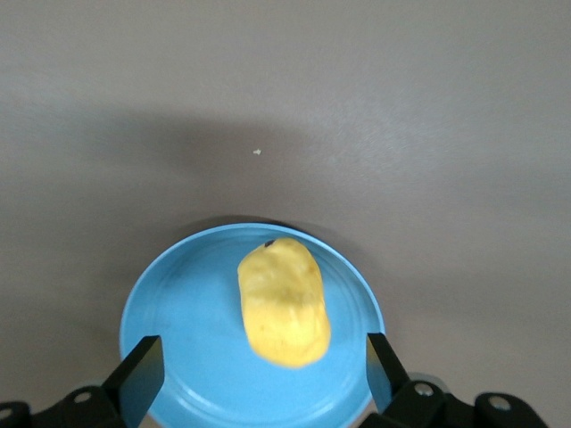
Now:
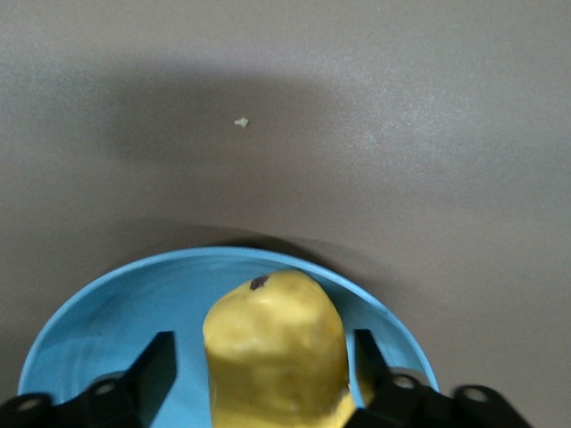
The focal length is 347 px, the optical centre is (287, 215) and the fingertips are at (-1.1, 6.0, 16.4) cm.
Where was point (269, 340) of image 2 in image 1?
[277, 272]
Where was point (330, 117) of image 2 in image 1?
[309, 148]
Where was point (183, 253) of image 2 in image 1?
[225, 227]
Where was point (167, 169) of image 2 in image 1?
[212, 180]
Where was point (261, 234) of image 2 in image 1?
[270, 218]
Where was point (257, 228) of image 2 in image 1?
[267, 214]
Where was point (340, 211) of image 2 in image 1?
[317, 204]
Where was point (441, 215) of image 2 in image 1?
[379, 205]
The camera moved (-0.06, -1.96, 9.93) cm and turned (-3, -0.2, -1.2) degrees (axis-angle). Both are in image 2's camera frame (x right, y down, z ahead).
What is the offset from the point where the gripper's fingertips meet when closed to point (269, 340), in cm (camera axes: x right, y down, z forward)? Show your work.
In image 1: (277, 272)
Lens distortion: small
Without the rotation = (277, 272) rotated by (3, 0.2, 1.2) degrees = (277, 253)
Shift in y = 253 - 340 = -87 px
Pixels from centre = 253 - 215 = 38 px
Depth = (focal length · move down - pixels from centre · move ahead) / shift = (347 · (-1.96) - 38 · 9.93) / (-87) = (-680.12 - 377.34) / (-87) = -1057.46 / (-87) = 12.2 cm
Right of the camera = (x - centre x) · depth / focal length = (269 - 287) · 12.2 / 347 = -0.6 cm
Down from the camera = (y - centre y) · depth / focal length = (340 - 215) · 12.2 / 347 = 4.4 cm
From the fingertips = (right, down, depth) - fingertips = (-0.6, 4.4, 12.2) - (-1.1, 6.0, 16.4) = (0.5, -1.6, -4.2) cm
Between the fingers? no
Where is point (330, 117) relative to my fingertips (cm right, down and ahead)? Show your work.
In image 1: (309, 148)
Lens distortion: small
Without the rotation = (309, 148) rotated by (3, 0.2, 1.2) degrees = (312, 129)
Shift in x = 312 - 330 = -18 px
Pixels from centre = 312 - 287 = 25 px
Depth = (focal length · move right - pixels from centre · move ahead) / shift = (347 · (-0.06) - 25 · 9.93) / (-18) = (-20.82 - 248.25) / (-18) = -269.07 / (-18) = 14.9 cm
Right of the camera = (x - centre x) · depth / focal length = (330 - 287) · 14.9 / 347 = 1.8 cm
Down from the camera = (y - centre y) · depth / focal length = (117 - 215) · 14.9 / 347 = -4.2 cm
From the fingertips = (right, down, depth) - fingertips = (1.8, -4.2, 14.9) - (-1.1, 6.0, 16.4) = (2.9, -10.2, -1.5) cm
Between the fingers? no
